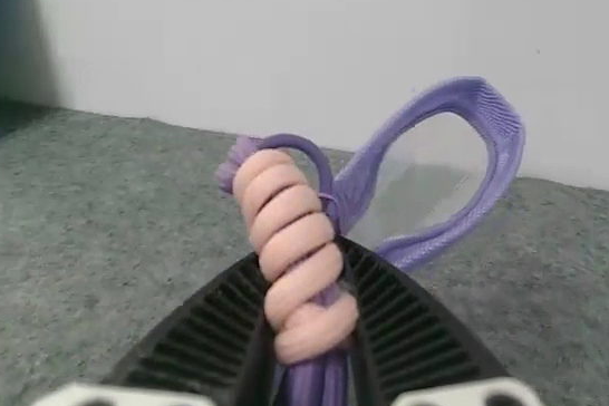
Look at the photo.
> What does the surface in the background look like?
It is a grey, speckled surface that looks like carpet or felt, with a pale wall behind it.
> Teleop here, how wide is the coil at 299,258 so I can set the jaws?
About 0.016 m.
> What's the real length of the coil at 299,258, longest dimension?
About 0.045 m.
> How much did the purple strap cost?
The photo doesn't show its price, so I can't tell.
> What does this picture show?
A black ribbed gripper is holding a purple looped strap or cord with a pale pink cord coiled around it, above a grey surface.
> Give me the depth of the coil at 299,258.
About 0.104 m.
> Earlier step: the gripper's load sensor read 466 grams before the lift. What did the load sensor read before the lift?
It read 466 grams.
